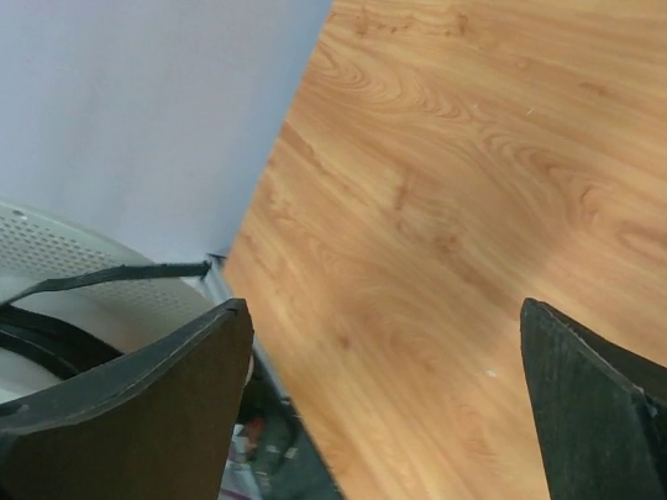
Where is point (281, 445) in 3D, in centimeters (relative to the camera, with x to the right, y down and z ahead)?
(-6.0, 22.8, 62.8)

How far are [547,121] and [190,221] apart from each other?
0.619 m

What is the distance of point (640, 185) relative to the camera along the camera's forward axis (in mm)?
344

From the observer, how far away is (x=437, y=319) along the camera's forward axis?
0.476 meters

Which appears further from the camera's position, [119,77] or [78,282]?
[119,77]

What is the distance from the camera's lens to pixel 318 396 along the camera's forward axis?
605mm

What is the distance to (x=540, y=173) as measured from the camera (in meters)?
0.412

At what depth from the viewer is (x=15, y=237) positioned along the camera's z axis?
0.743 ft

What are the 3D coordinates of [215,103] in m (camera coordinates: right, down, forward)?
(-0.172, -0.218, 0.804)

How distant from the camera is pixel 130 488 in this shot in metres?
0.084

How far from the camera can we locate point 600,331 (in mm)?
349

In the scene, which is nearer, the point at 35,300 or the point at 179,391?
the point at 179,391

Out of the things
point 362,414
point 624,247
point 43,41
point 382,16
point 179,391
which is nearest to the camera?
point 179,391

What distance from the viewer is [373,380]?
0.531 metres

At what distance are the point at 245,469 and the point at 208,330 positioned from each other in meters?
0.637

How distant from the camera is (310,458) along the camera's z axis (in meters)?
0.590

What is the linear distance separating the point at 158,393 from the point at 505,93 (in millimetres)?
439

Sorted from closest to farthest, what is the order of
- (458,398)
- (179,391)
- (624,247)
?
(179,391), (624,247), (458,398)

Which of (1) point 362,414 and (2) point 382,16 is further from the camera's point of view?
(2) point 382,16

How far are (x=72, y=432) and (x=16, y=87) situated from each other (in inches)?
29.87

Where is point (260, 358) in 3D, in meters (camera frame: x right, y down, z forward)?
(-0.097, 0.146, 0.727)

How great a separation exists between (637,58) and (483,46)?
0.527ft

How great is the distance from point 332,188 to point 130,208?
13.78 inches
